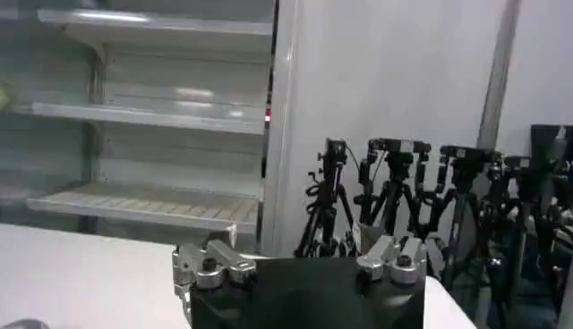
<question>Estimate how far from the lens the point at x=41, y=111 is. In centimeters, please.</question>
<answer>110.9 cm</answer>
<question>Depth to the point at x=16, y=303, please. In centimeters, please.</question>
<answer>46.1 cm</answer>
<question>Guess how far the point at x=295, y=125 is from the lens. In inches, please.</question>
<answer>61.1 in</answer>
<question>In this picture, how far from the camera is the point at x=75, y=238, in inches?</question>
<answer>27.7 in</answer>
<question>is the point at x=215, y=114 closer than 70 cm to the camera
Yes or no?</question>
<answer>No</answer>
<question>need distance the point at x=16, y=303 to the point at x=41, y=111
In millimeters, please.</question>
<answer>932 mm</answer>
